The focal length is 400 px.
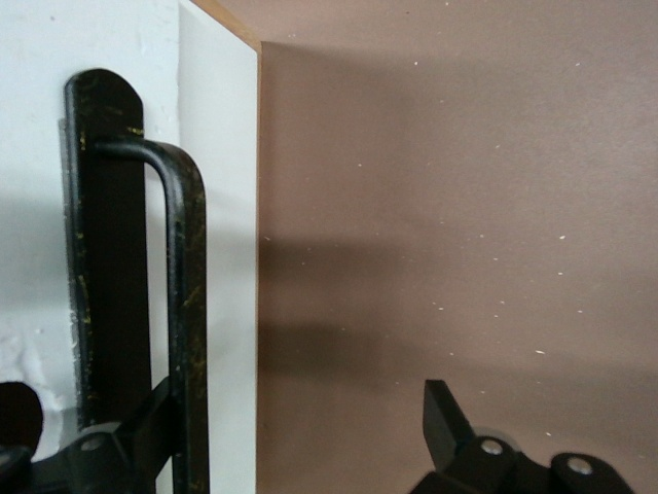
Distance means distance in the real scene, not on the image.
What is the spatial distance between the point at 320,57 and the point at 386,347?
0.198 meters

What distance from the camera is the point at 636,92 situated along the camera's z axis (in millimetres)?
212

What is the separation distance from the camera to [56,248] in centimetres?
12.9

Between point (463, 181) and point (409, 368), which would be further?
point (409, 368)

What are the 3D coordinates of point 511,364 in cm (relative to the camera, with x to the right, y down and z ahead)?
(11.2, 7.1, 24.7)

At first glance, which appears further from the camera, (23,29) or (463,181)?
(463,181)

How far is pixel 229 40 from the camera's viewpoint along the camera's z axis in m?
0.229

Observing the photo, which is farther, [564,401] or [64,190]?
[564,401]

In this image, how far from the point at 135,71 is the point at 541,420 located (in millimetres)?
287

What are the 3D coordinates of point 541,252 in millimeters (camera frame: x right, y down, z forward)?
(124, 1, 235)

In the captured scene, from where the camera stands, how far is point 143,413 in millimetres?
122

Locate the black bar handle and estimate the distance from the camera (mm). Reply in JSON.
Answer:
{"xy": [185, 309], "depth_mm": 118}

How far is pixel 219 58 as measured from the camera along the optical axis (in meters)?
0.220

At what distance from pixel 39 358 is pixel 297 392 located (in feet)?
0.643

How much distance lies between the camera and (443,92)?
0.241m

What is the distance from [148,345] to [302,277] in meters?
0.137

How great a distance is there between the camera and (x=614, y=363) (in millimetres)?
230

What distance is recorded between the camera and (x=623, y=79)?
0.213 m
